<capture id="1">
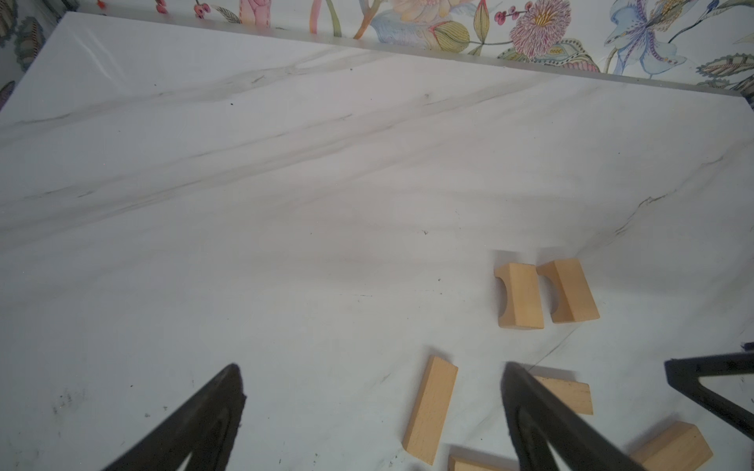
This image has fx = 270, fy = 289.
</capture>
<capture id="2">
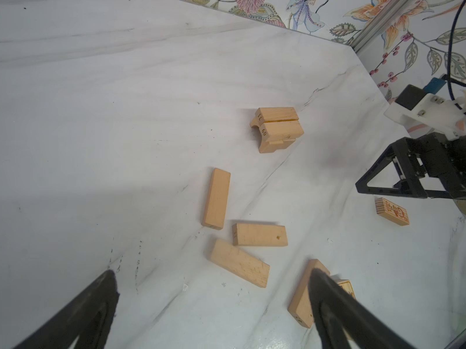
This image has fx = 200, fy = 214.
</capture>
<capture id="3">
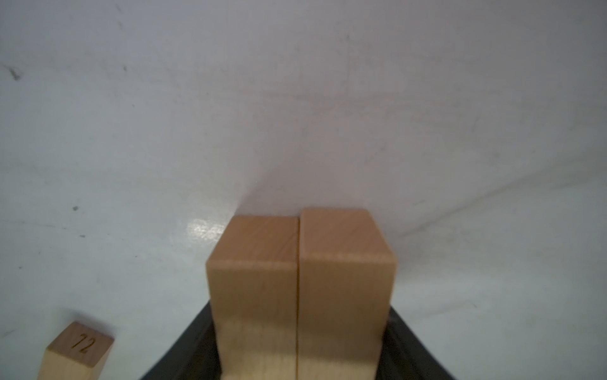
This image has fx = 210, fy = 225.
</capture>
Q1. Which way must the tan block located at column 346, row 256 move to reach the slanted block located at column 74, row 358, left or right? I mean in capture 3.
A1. Left

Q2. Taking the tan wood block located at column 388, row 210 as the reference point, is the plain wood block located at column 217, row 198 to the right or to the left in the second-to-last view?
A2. Left

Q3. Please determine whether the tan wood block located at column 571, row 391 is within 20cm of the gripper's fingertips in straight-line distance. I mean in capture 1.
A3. No

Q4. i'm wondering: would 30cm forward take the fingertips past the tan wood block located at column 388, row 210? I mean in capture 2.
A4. Yes

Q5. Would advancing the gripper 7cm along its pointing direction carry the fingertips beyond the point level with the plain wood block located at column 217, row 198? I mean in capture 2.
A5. No

